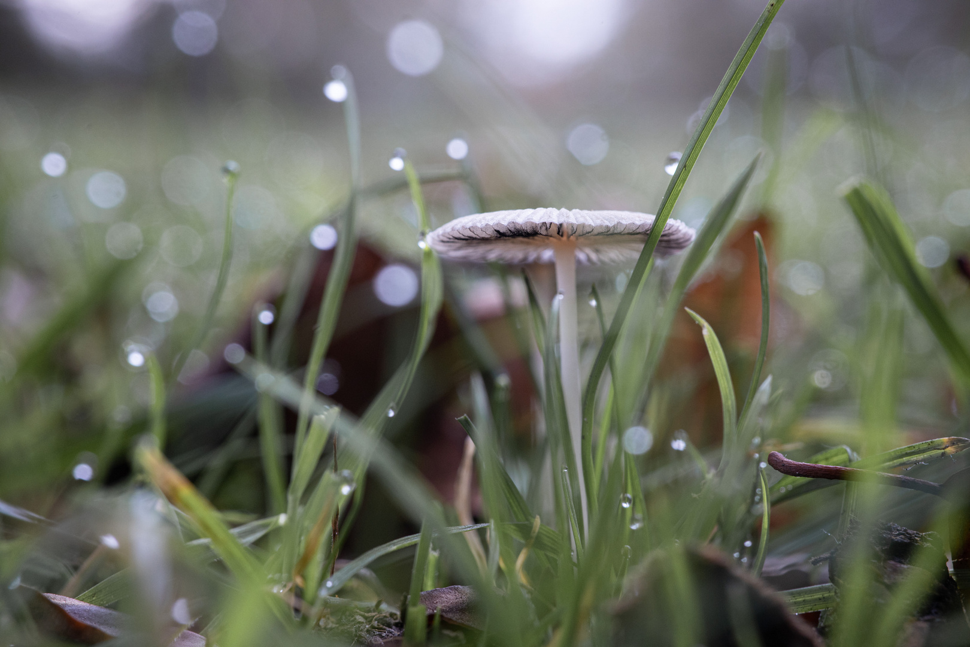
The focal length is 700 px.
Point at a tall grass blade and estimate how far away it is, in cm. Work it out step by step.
Position in the image: (694, 266)
Edge pixels: (636, 410), (758, 155)
Apparent size = √((758 − 636)² + (410 − 155)²) = 283 px
True size ≈ 3.5 cm
Distance = focal length × true size / apparent size = 700 × 3.5 / 283 = 8.7 cm
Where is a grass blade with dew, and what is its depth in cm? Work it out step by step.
Position in the image: (339, 260)
Edge pixels: (298, 446), (350, 73)
Apparent size = √((350 − 298)² + (446 − 73)²) = 377 px
True size ≈ 5.0 cm
Distance = focal length × true size / apparent size = 700 × 5.0 / 377 = 9.3 cm
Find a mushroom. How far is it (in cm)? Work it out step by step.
Position in the image: (564, 252)
Edge pixels: (526, 208), (587, 514)
Apparent size = √((587 − 526)² + (514 − 208)²) = 312 px
True size ≈ 3.8 cm
Distance = focal length × true size / apparent size = 700 × 3.8 / 312 = 8.5 cm
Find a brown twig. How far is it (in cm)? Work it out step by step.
Position in the image: (849, 475)
Edge pixels: (768, 462), (941, 489)
Apparent size = √((941 − 768)² + (489 − 462)²) = 175 px
True size ≈ 1.8 cm
Distance = focal length × true size / apparent size = 700 × 1.8 / 175 = 7.2 cm
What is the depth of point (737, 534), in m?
0.080
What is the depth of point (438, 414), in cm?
12.2
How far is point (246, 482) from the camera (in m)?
0.114
